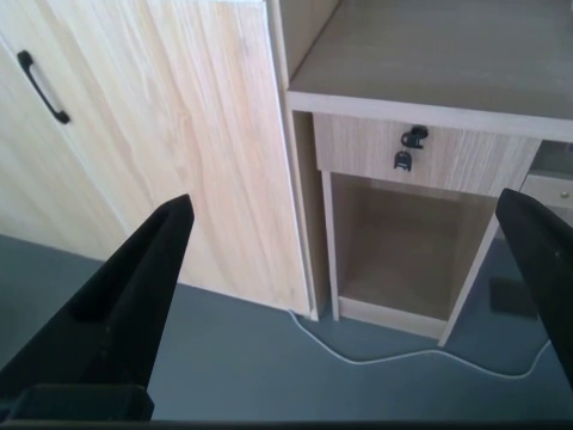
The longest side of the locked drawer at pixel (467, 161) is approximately 0.288 m.
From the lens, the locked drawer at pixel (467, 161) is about 0.534 m away.
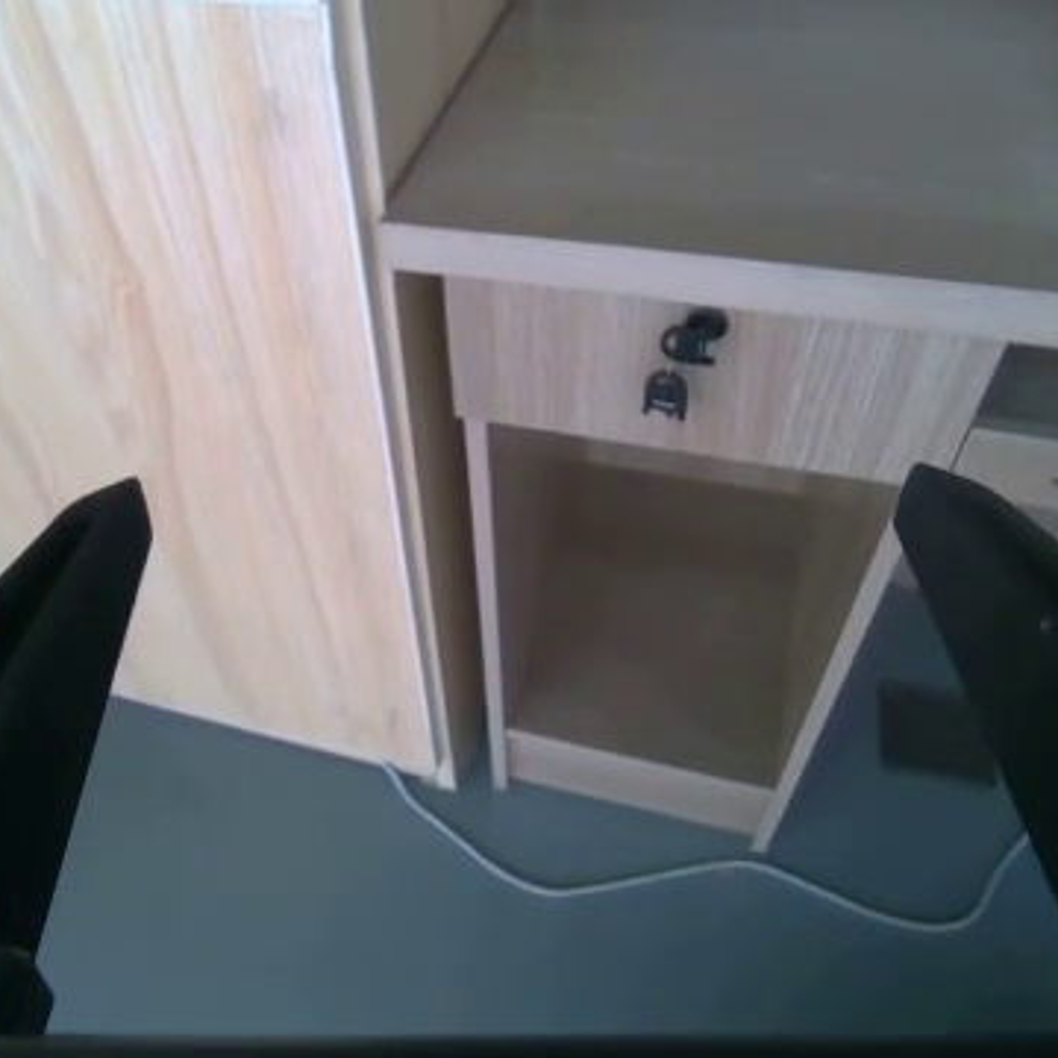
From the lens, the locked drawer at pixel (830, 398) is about 0.533 m away.
